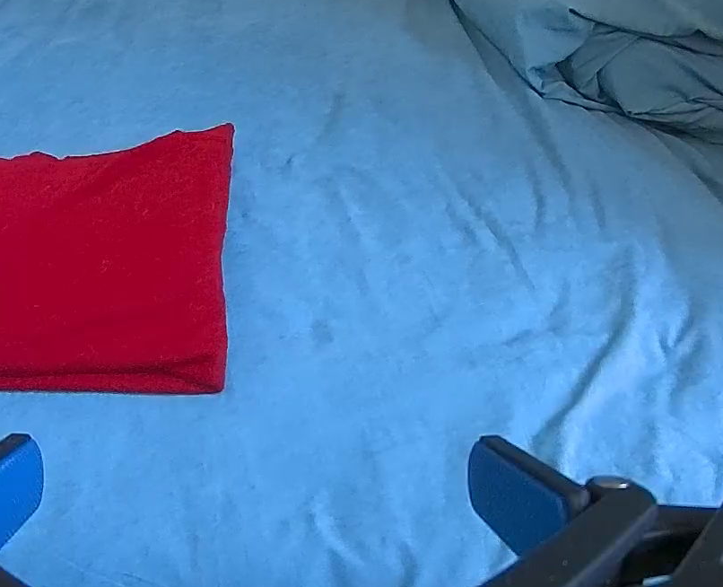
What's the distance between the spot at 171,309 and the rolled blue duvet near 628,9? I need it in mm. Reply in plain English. The vector from the spot at 171,309 to the rolled blue duvet near 628,9 has a length of 673mm.
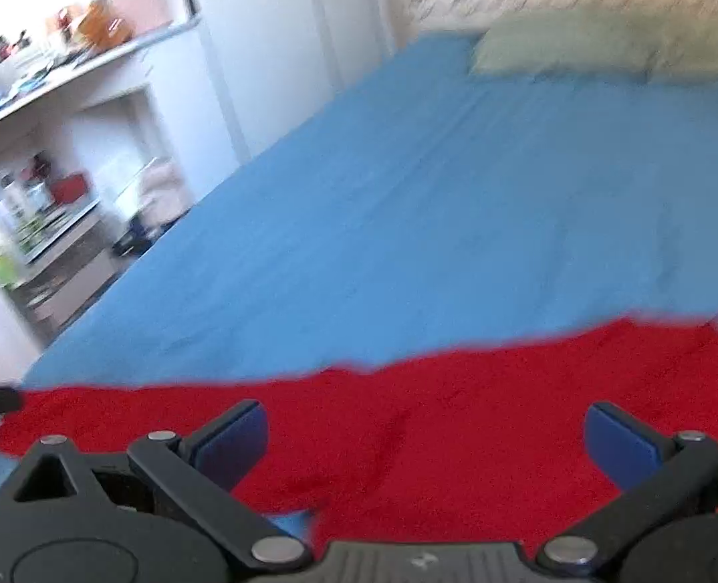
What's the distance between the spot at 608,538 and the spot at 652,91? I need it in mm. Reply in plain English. The vector from the spot at 608,538 to the spot at 652,91 has a length of 1071mm.
